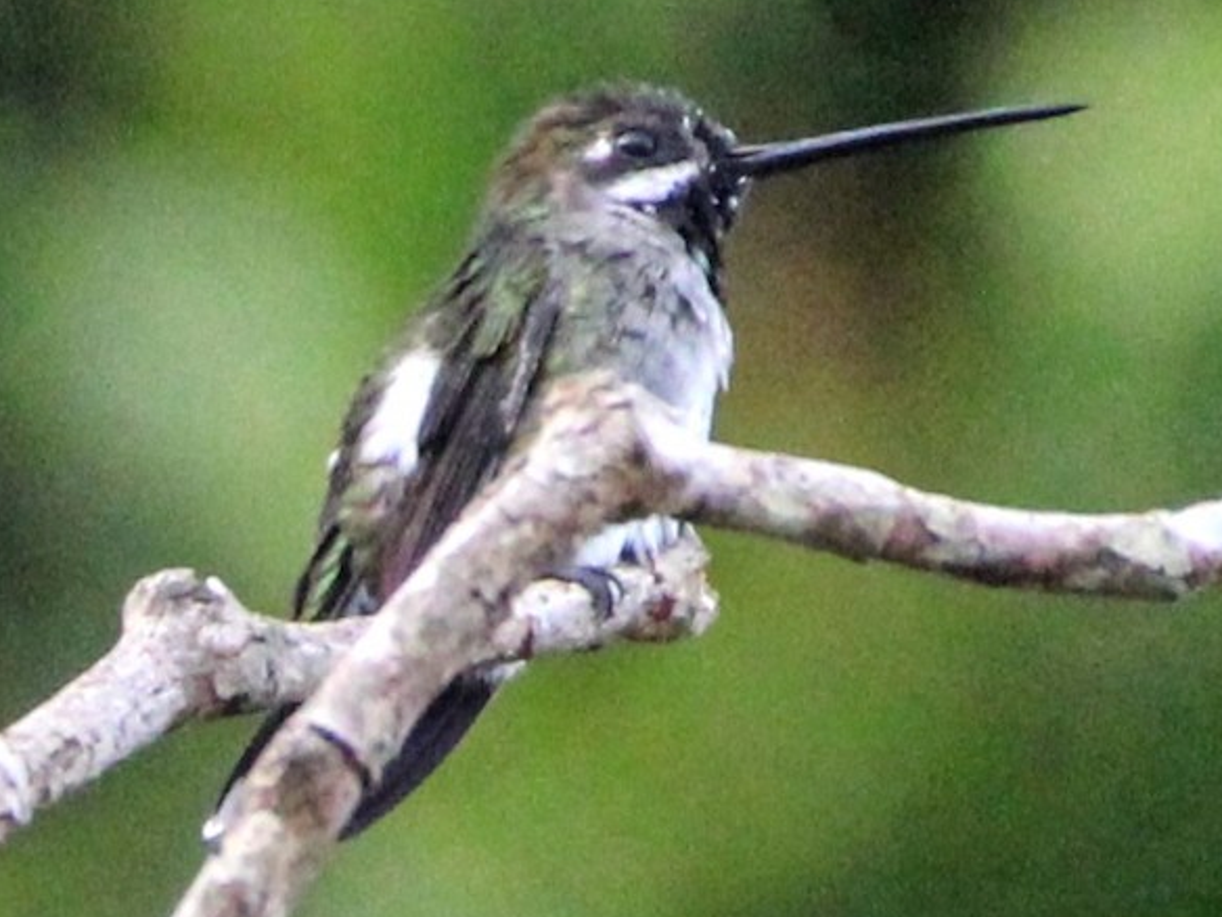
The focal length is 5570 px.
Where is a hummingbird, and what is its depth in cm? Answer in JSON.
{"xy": [528, 327], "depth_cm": 50.6}
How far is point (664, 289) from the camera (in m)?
0.516
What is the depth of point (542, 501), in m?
0.290
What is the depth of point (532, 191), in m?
0.535
